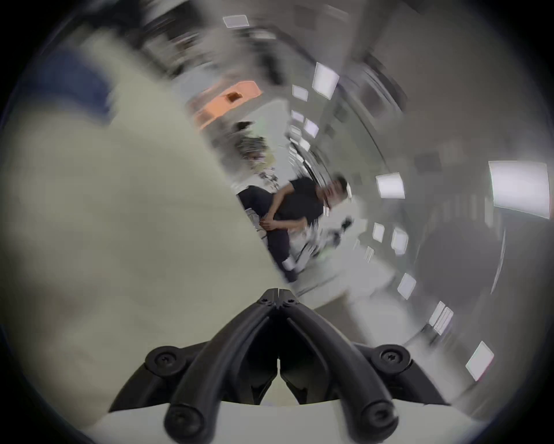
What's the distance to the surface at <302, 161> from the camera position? 730 cm
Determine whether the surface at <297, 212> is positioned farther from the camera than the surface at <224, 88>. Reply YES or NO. NO
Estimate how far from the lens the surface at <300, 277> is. 415 cm
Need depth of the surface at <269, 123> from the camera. 628 cm
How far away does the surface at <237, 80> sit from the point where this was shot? 560 cm
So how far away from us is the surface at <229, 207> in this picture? 80 cm
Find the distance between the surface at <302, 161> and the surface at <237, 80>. 509 cm
